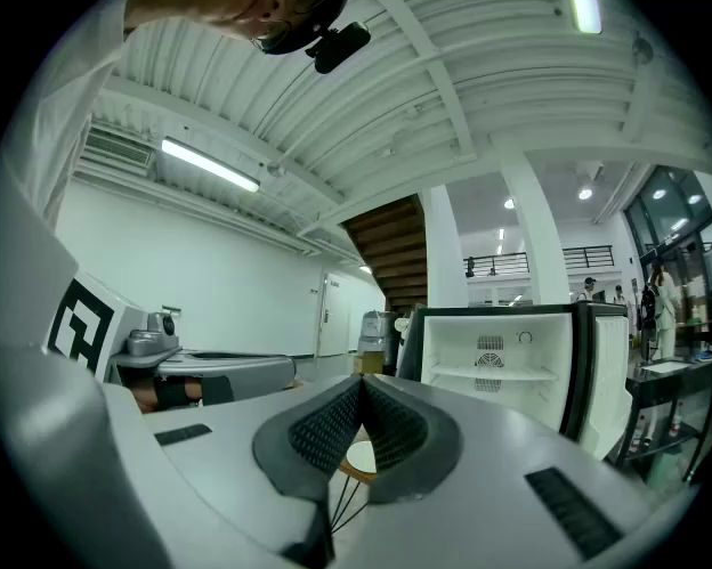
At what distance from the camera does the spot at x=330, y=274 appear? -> It's 4343 millimeters away.
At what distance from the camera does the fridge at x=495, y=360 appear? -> It's 481 millimeters away.
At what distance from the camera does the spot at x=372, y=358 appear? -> It's 2264 millimeters away.
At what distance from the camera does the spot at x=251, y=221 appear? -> It's 2699 millimeters away.
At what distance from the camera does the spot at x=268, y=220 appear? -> It's 3110 millimeters away.
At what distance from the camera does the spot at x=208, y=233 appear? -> It's 2436 millimeters away.
